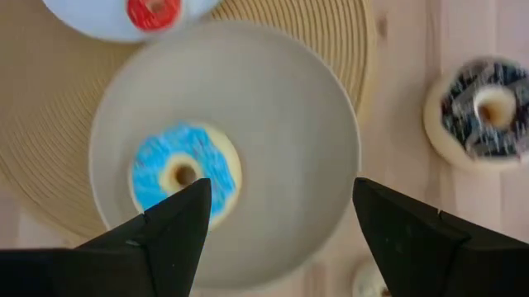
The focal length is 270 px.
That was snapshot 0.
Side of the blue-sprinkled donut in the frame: left.
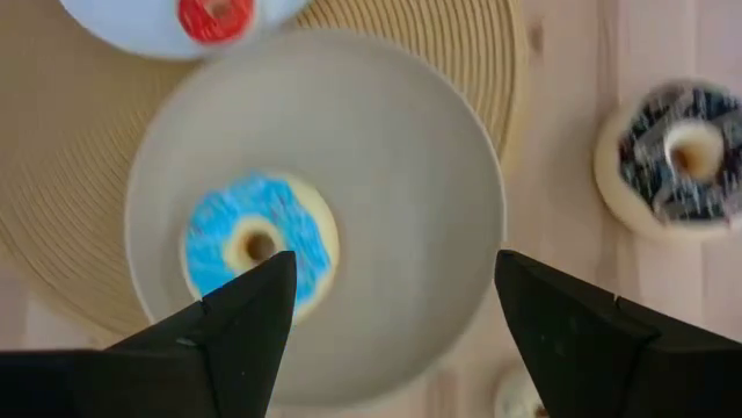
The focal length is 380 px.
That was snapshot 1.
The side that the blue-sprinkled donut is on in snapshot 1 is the left.
